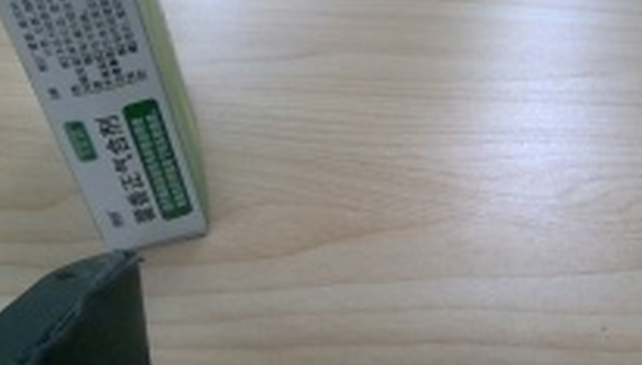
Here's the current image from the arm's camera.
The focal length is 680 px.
**Question:** So how much further back is the spot at [148, 226] than the spot at [116, 269], then? Reply in plain English.
**Answer:** That's about 10 cm.

**Question:** Distance of the spot at [116, 269] relative to the box located at [82, 45]? Reply in plain English.
**Answer:** Roughly 8 cm.

**Question:** Which is the more distant of the spot at [119, 304] and the spot at [148, 113]? Reply in plain English.
**Answer:** That would be the spot at [148, 113].

**Question:** Looking at this photo, what's the depth of the box located at [82, 45]? Reply in plain English.
**Answer:** 15 cm from the camera.

**Question:** Does the gap between the lens and the spot at [157, 126] exceed 10 cm? (yes/no)
**Answer:** yes

**Question:** I want to know how far the spot at [51, 32] is from the camera. Reply in plain English.
**Answer:** Approximately 15 cm.

**Question:** Depth to the spot at [493, 254], please. Reply in plain English.
**Answer:** Its depth is about 18 cm.

